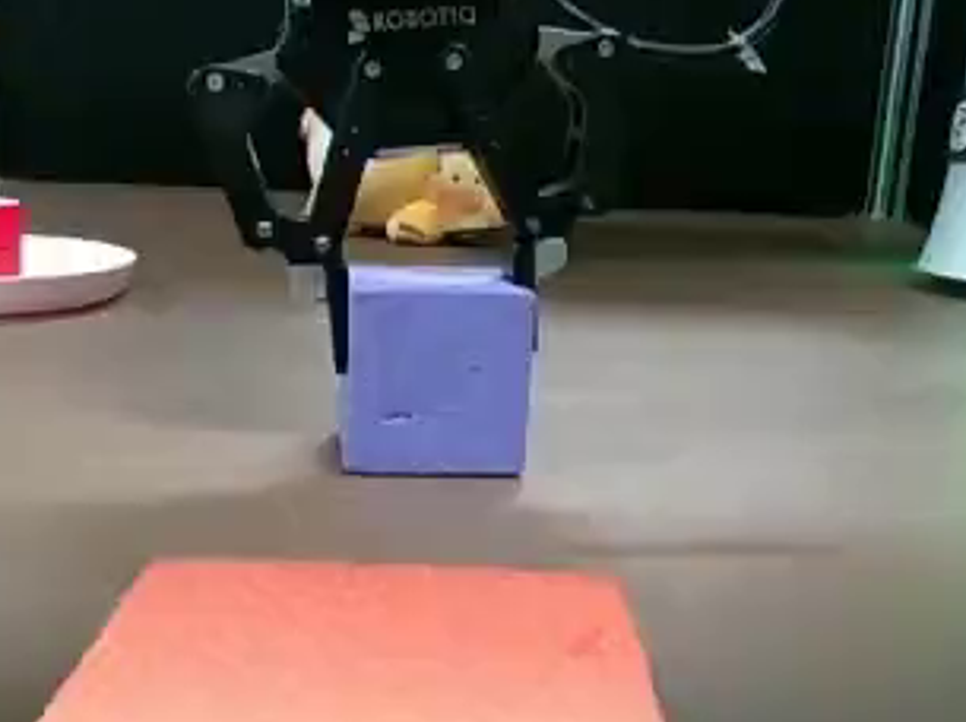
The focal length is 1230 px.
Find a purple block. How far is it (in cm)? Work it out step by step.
Location: (441, 378)
Opposite edges: (432, 270), (432, 476)
Size in the image = 476 - 270 = 206 px
Physical size ≈ 6.7 cm
Depth = focal length · physical size / size in the image = 1230 · 6.7 / 206 = 40.0 cm
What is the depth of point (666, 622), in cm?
29.9
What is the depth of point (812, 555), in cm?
34.8
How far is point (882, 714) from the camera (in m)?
0.257
